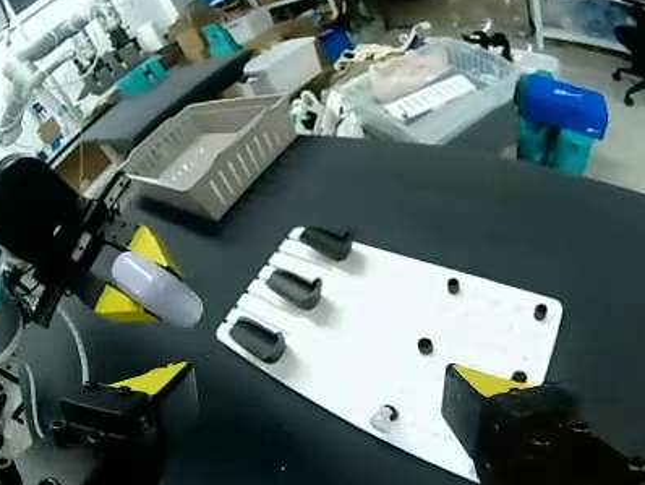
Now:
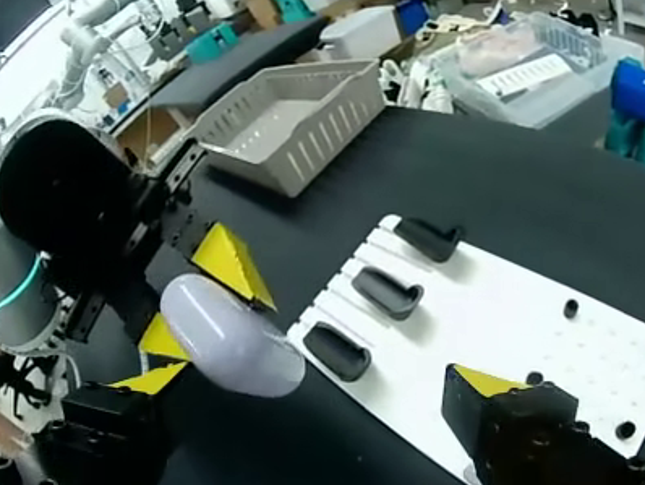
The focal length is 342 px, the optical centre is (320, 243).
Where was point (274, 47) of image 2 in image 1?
[201, 82]
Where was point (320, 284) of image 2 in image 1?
[241, 289]
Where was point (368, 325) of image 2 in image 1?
[281, 317]
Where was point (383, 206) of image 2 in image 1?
[294, 220]
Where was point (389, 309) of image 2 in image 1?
[296, 300]
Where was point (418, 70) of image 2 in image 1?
[334, 99]
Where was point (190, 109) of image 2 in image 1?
[121, 145]
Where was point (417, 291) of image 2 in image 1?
[317, 283]
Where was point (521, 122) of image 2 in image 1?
[423, 140]
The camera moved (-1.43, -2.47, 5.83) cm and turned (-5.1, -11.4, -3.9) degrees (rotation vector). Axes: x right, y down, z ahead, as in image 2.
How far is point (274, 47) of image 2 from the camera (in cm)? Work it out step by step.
Same point in image 1: (201, 82)
Lens distortion: too large to triangulate
Depth by eye ≈ 120.1 cm
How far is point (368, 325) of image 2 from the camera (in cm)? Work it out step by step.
Same point in image 1: (281, 317)
Lens distortion: small
With the camera's turn undone = (281, 317) rotated by (5.1, 11.4, 3.9) degrees = (346, 285)
Disparity in y = 285 - 325 = -40 px
Pixels from centre = 285 - 243 = 42 px
Depth = (focal length * move down - pixels from centre * move ahead) / disparity = (342 * (-2.47) - 42 * 5.83) / (-40) = (-844.74 - 244.86) / (-40) = -1089.6 / (-40) = 27.2 cm
